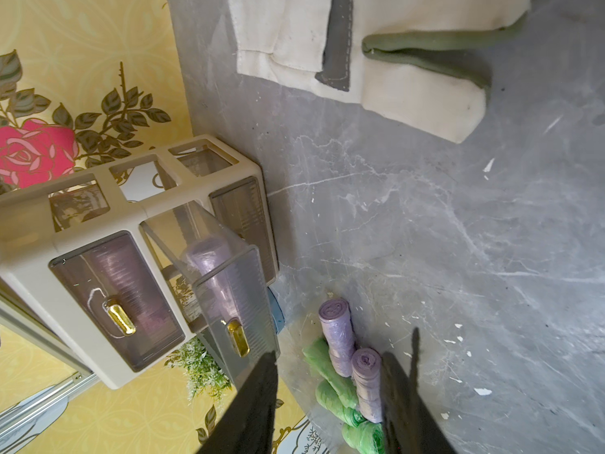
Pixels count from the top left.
Could you work out how the cream organizer at (x=132, y=247) must move to reach the gold handle at (x=118, y=315), in terms of the camera's left/right, up/down and forward/back? I need it in centimetres. Count right and down and forward as positive.
Answer: [-2.4, 7.3, 1.3]
Compared with the lilac roll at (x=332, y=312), is the gold handle further right or left in the photo?
Answer: left
